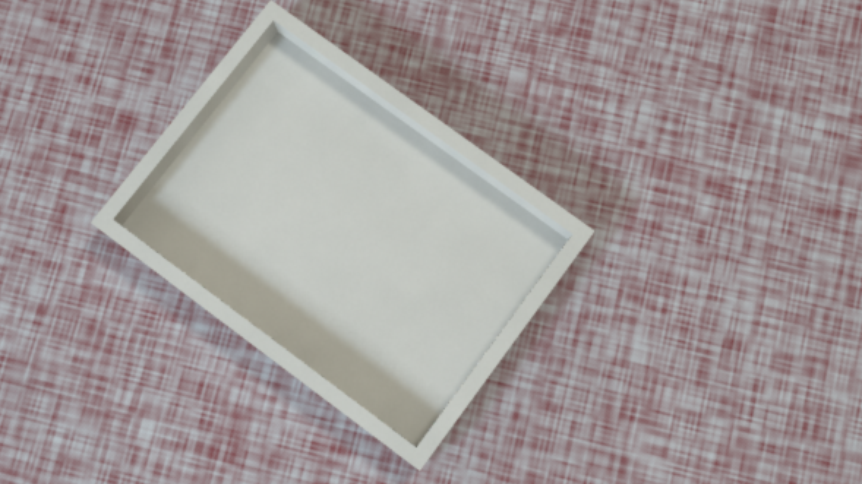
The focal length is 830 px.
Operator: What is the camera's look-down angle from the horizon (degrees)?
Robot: 79
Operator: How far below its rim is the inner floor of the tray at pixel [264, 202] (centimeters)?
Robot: 1.0
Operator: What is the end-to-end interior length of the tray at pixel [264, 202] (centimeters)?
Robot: 14.1
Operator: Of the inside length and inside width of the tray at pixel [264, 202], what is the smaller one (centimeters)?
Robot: 9.7
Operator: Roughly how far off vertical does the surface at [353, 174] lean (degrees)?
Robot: 90
